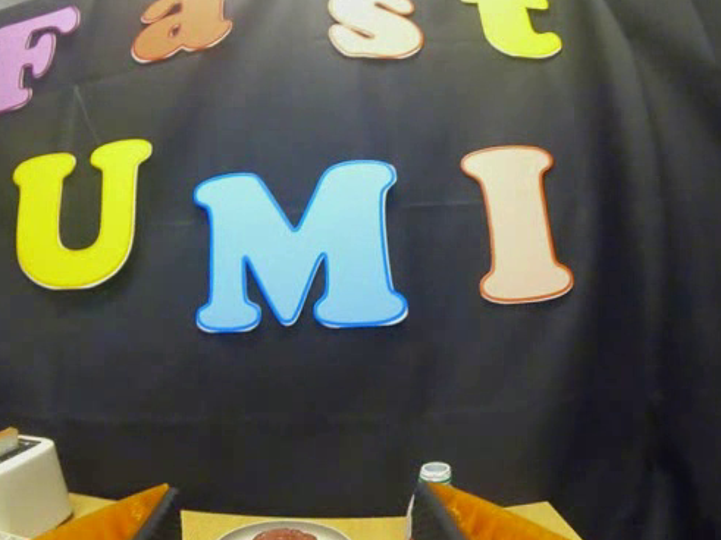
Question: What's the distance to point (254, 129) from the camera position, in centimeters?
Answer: 81.5cm or so.

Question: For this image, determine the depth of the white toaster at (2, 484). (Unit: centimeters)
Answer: Approximately 45.6cm.

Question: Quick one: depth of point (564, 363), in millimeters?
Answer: Depth: 754mm.

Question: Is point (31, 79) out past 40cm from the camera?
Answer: yes

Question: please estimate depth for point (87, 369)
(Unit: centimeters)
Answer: Somewhere near 75.5cm.

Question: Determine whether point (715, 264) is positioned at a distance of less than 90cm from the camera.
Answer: yes

